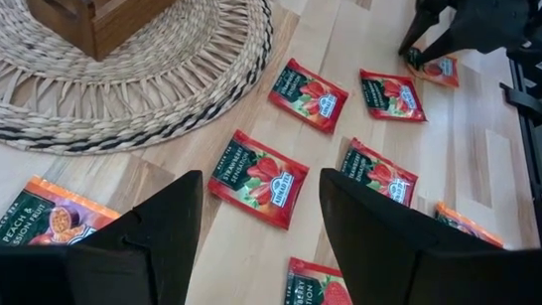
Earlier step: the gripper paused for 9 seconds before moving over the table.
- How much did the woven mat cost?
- Can't tell from the photo.
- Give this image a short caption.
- Gripper above fruit packets on a table
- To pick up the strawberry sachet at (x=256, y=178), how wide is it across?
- 75 mm
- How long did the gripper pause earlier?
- It paused for 9 seconds.
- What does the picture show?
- Black gripper fingers reach over a wooden table scattered with small red and orange fruit-themed packets, beside a round woven mat with a wooden object on it.
